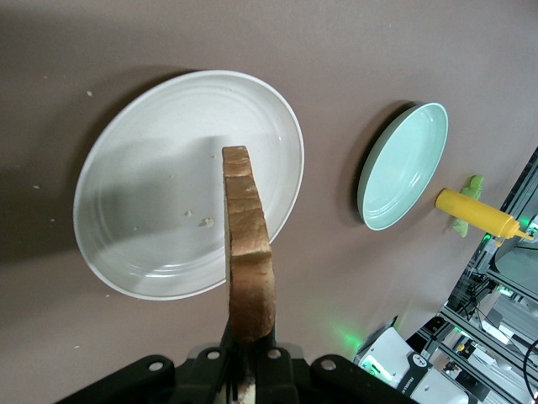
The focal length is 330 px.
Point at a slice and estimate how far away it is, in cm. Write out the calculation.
Position in the image: (248, 253)
Edges: (226, 246), (269, 244)
Size in pixels = sqrt((269 - 226)^2 + (246 - 244)^2) = 43 px
Physical size: about 1.6 cm
Distance = focal length * physical size / size in pixels = 330 * 1.6 / 43 = 12.3 cm
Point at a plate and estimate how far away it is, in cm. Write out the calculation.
Position in the image: (143, 253)
Edges: (89, 267), (285, 101)
Size in pixels = sqrt((285 - 89)^2 + (267 - 101)^2) = 257 px
Physical size: about 20.2 cm
Distance = focal length * physical size / size in pixels = 330 * 20.2 / 257 = 25.9 cm
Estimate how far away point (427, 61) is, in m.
0.425
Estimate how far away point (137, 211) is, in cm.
25.6
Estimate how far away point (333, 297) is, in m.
0.597
